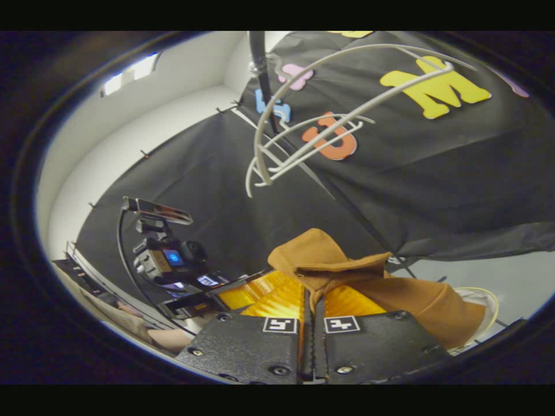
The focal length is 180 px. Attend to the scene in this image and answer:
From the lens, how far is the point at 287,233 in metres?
1.132

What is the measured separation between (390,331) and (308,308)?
52 mm

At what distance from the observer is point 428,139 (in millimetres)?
444

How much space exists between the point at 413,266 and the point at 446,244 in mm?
315

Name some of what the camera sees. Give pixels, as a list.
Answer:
- sleeve (130, 327)

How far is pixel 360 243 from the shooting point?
0.943 meters

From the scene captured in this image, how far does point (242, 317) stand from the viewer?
0.070 meters

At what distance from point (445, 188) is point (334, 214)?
634mm

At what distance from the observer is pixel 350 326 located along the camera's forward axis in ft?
0.180

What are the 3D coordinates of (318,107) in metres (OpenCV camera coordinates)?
(0.157, -0.537, 0.663)

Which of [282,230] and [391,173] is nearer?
[391,173]

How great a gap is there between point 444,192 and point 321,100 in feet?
2.480

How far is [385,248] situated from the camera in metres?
0.906

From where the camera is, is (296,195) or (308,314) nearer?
(308,314)

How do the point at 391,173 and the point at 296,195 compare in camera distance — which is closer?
the point at 391,173

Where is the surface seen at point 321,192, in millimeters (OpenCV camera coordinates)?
(227, -93, 904)

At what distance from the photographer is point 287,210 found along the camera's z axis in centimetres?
104.4

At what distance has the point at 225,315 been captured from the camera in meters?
0.070
